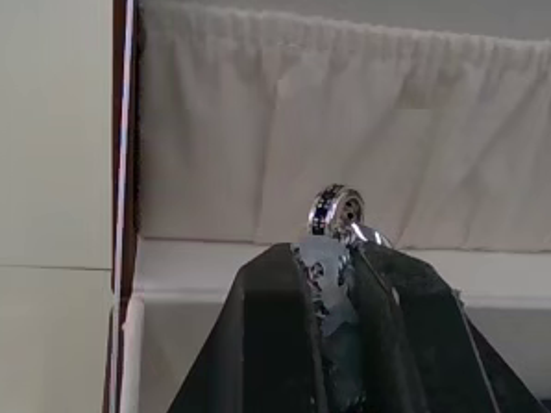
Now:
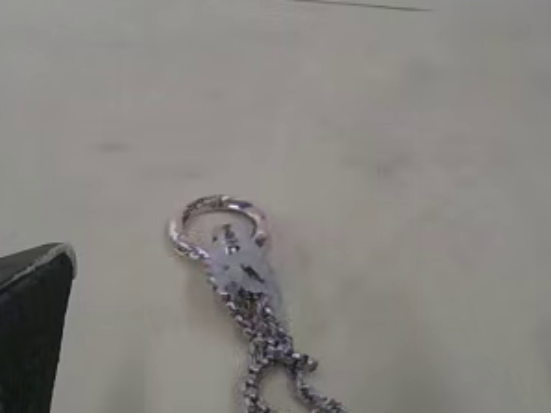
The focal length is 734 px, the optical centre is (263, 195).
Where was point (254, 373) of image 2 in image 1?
out of view
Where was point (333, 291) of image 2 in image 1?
out of view
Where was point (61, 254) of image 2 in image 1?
on the gripper
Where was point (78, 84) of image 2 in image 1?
out of view
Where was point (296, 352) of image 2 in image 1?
out of view
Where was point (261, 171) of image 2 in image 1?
out of view
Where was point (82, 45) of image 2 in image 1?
out of view
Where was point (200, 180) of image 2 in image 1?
out of view
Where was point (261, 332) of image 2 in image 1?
out of view
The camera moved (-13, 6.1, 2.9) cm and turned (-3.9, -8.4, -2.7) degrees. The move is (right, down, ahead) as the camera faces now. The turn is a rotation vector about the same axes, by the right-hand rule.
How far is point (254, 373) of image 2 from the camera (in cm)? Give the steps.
In image 1: out of view, so can't triangulate
Estimated depth ≈ 13.0 cm
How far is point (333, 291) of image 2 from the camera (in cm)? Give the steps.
In image 1: out of view, so can't triangulate
Estimated depth ≈ 14.3 cm
